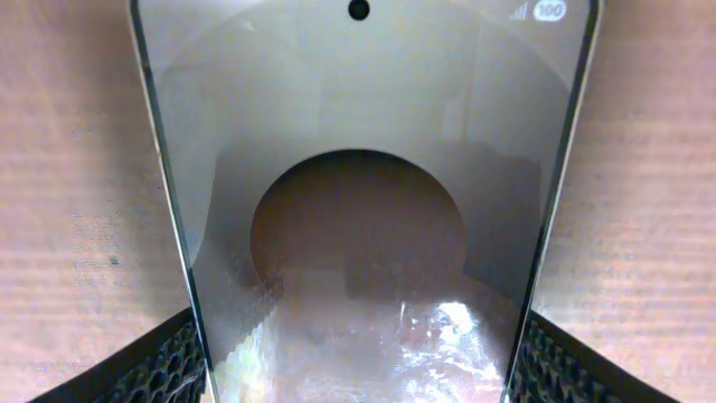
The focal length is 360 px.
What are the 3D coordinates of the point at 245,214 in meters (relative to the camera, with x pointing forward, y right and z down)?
(0.076, -0.024, 0.003)

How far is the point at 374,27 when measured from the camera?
0.205 ft

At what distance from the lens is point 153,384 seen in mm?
75

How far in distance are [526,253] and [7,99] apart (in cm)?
11.4

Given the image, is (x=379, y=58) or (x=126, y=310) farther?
(x=126, y=310)

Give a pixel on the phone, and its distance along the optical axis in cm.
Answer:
(358, 112), 6.8 cm

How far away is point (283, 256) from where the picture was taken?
0.261 feet

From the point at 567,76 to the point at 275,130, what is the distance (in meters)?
0.06

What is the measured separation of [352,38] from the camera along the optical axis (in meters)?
0.06

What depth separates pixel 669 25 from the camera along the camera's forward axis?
67 millimetres

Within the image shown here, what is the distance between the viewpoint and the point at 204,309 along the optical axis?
86 mm

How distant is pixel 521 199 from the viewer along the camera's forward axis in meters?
0.08

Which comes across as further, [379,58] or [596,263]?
[596,263]

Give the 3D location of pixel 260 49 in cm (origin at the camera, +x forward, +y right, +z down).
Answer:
(6.4, -1.8, -2.7)

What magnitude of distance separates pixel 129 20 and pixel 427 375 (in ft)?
0.34

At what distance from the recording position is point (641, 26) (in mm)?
67

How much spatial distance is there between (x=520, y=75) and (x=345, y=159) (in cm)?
3.6
